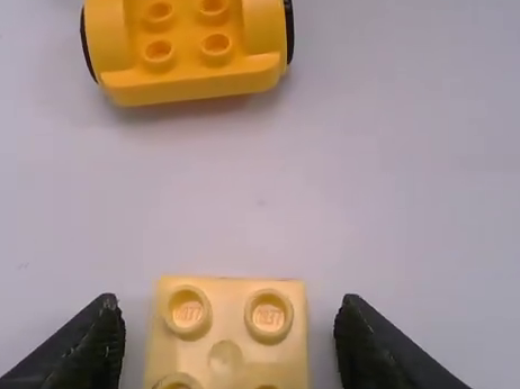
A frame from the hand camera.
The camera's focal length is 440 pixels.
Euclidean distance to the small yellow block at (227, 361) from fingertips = 1.1 centimeters
